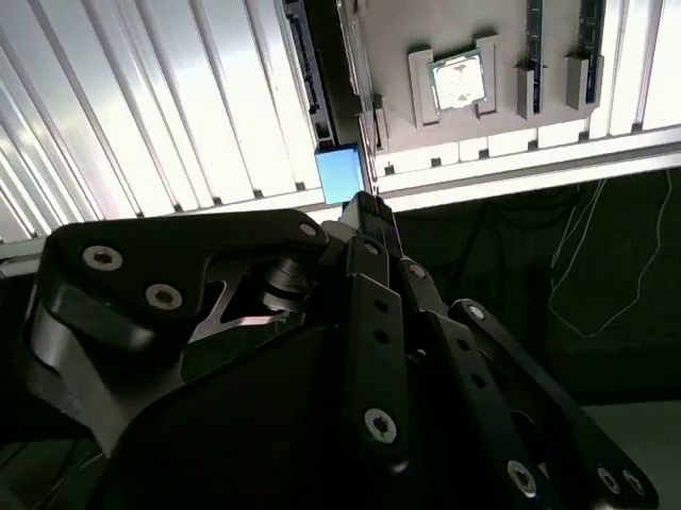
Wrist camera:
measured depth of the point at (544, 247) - 1343 millimeters
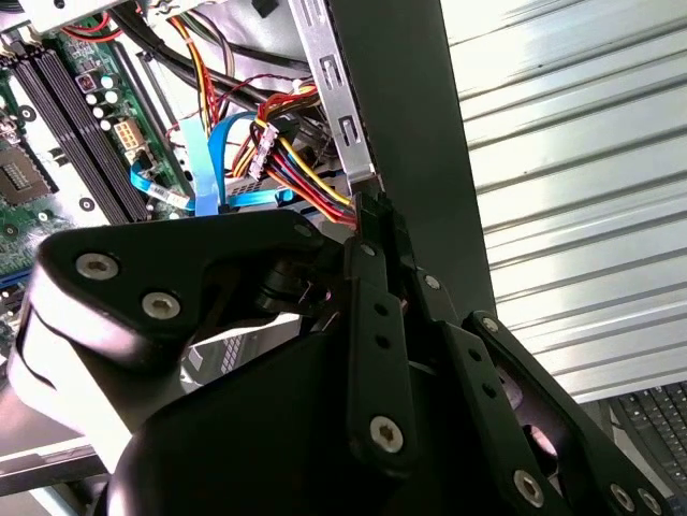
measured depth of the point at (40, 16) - 149 millimeters
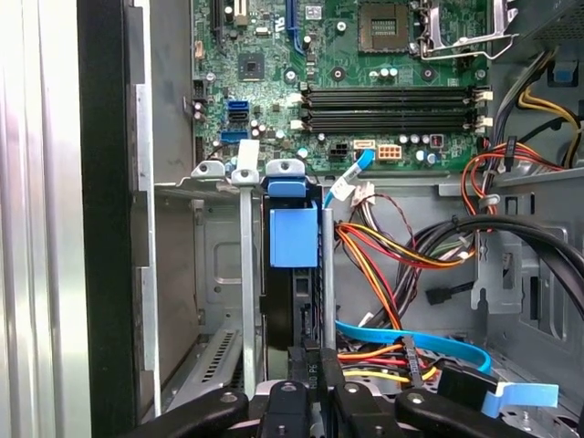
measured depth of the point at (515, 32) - 272 millimeters
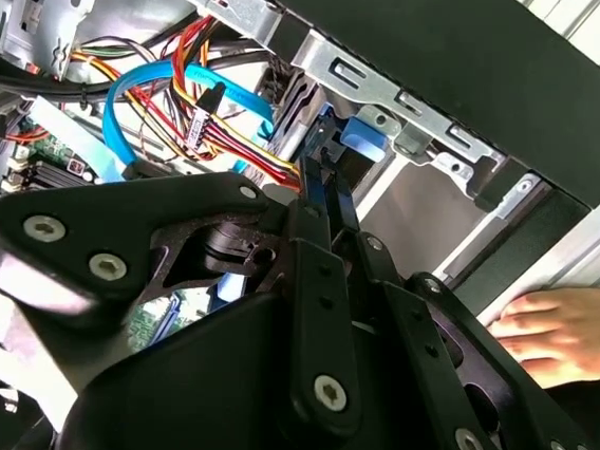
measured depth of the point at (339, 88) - 135 millimeters
